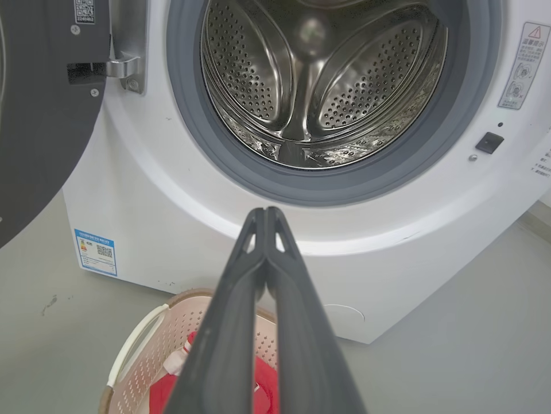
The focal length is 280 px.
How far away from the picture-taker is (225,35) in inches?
24.84

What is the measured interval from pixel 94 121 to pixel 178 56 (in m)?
0.111

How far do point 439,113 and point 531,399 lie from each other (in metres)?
0.764

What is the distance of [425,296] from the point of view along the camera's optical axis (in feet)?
1.574

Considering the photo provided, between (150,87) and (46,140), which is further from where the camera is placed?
(150,87)

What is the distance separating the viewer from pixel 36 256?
1.792ft

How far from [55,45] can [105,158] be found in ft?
0.550

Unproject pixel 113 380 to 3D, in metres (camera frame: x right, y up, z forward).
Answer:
(-0.181, -0.194, 0.308)

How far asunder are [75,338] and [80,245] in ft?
0.517

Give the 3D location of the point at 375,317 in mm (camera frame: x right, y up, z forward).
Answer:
(187, -206, 534)

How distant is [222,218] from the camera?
429 mm

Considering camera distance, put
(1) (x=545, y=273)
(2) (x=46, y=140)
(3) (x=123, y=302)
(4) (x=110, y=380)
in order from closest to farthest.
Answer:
1. (2) (x=46, y=140)
2. (4) (x=110, y=380)
3. (3) (x=123, y=302)
4. (1) (x=545, y=273)

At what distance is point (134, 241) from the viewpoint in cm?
45.8

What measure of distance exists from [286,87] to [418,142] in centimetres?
42.6

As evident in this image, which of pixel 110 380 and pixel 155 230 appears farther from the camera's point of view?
pixel 155 230

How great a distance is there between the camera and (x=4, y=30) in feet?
0.600

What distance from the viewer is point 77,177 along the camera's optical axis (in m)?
0.386

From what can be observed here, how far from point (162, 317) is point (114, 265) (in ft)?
0.593

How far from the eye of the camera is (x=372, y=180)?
0.370m

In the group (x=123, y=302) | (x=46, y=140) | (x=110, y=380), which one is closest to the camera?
(x=46, y=140)

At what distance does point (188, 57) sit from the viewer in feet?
0.968

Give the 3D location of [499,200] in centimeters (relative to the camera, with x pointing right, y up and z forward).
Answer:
(27.7, 0.7, 34.5)
